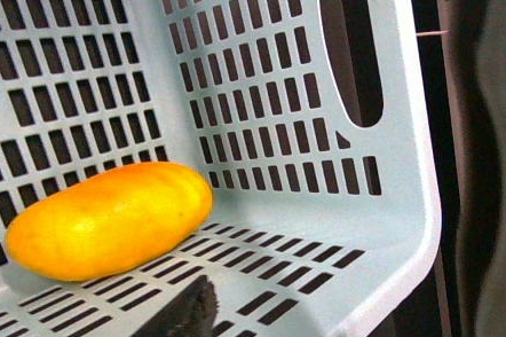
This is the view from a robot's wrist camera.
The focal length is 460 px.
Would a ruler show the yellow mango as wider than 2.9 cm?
Yes.
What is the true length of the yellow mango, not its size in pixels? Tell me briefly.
About 11.5 cm, I think.
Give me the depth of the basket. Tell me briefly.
Depth: 30.5 cm.
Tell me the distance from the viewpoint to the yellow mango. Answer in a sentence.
It's about 25.9 cm away.
